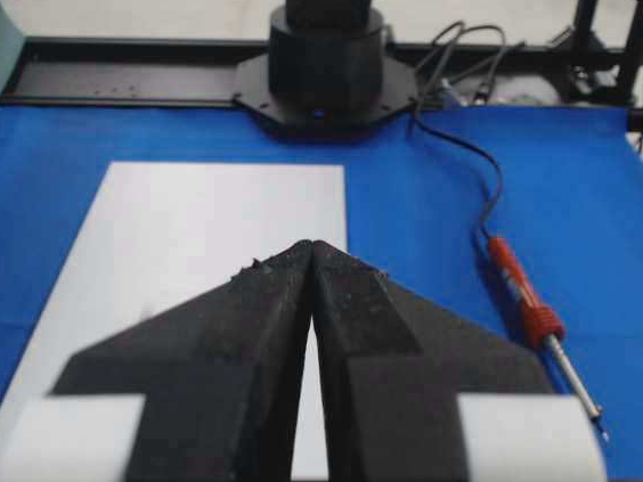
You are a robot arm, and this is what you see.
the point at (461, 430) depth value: 2.7 in
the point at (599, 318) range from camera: 18.8 in
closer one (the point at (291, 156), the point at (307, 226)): the point at (307, 226)
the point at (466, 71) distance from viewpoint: 30.4 in
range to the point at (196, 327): 3.5 in
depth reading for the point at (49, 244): 21.2 in
